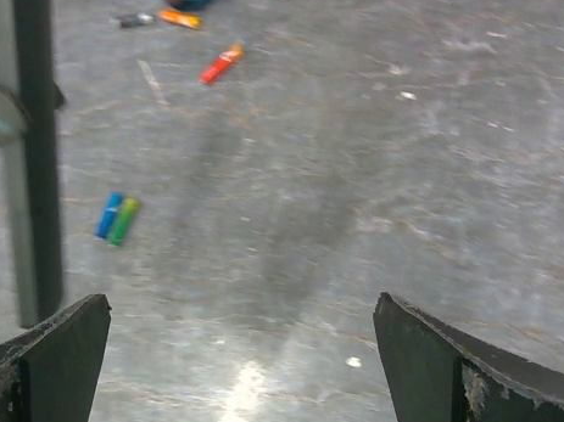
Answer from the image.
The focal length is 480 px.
[INFO] the green battery @ <130, 206> left-right relation to gripper: Left
[INFO] gripper approach offset of the green battery @ <130, 206>: 0.21 m
